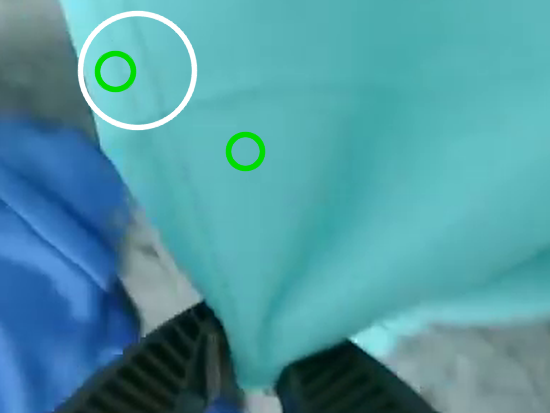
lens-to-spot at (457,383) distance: 20.5 cm.
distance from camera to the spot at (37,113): 19.3 cm.
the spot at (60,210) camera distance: 14.4 cm.
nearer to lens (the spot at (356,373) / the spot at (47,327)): The spot at (356,373).
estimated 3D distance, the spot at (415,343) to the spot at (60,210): 11.7 cm.
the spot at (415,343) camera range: 20.3 cm.
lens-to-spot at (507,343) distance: 20.0 cm.
